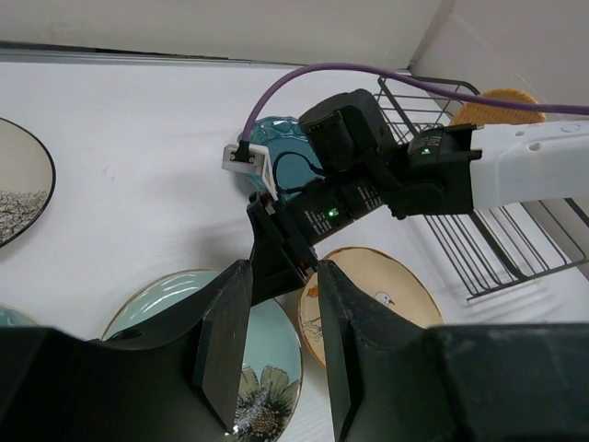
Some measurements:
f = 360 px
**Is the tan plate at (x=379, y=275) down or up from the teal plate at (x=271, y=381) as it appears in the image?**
up

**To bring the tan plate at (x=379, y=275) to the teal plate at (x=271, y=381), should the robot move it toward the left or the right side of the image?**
left

